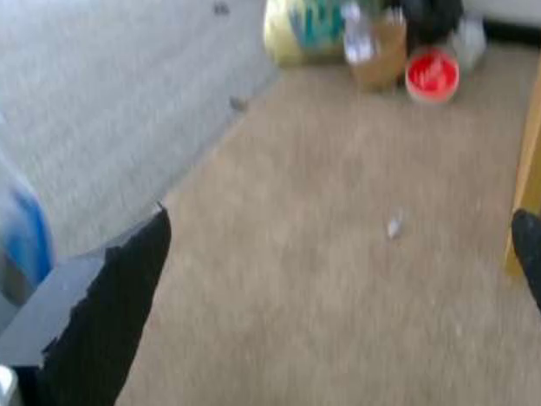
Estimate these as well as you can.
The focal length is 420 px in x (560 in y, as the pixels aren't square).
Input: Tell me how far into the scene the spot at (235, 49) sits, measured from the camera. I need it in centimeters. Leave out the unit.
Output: 113.5
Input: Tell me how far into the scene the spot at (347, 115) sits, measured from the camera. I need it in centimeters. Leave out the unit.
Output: 85.5
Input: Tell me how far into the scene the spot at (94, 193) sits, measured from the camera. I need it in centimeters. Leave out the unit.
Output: 79.4
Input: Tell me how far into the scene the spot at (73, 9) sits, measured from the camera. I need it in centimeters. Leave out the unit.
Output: 144.9
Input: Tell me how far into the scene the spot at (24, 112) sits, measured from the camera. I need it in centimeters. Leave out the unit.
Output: 100.9
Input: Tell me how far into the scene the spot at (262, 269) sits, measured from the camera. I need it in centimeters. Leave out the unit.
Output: 61.3
